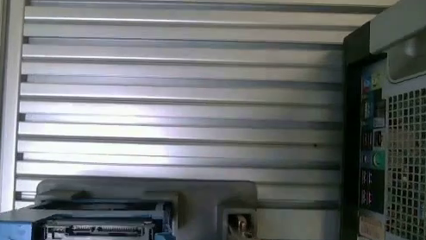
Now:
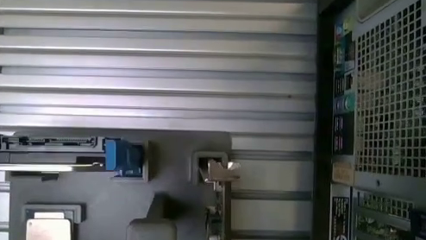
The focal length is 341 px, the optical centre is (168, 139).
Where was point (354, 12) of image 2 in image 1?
[385, 70]
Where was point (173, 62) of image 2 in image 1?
[199, 110]
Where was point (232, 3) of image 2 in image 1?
[257, 51]
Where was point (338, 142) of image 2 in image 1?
[365, 195]
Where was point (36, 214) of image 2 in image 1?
out of view
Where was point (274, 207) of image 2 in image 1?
out of view
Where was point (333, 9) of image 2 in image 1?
[361, 62]
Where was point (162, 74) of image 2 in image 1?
[188, 123]
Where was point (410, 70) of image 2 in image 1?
out of view
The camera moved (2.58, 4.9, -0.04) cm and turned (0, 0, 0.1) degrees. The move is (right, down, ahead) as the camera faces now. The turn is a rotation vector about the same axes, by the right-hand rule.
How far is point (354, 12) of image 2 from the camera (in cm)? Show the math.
Match in image 1: (385, 70)
Lens distortion: small
Without the rotation = (385, 70) rotated by (0, 0, -0.1) degrees = (385, 70)
Shift in y = 70 - 12 = 58 px
Pixels from centre = 70 - 139 = -69 px
Depth = (focal length * move down - pixels from centre * move ahead) / shift = (341 * 4.9 - (-69) * (-0.04)) / 58 = (1670.9 - 2.76) / 58 = 1668.14 / 58 = 28.8 cm
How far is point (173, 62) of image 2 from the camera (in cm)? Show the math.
Match in image 1: (199, 110)
Lens distortion: small
Without the rotation = (199, 110) rotated by (0, 0, -0.1) degrees = (199, 110)
Shift in y = 110 - 62 = 48 px
Pixels from centre = 110 - 139 = -29 px
Depth = (focal length * move down - pixels from centre * move ahead) / shift = (341 * 4.9 - (-29) * (-0.04)) / 48 = (1670.9 - 1.16) / 48 = 1669.74 / 48 = 34.8 cm
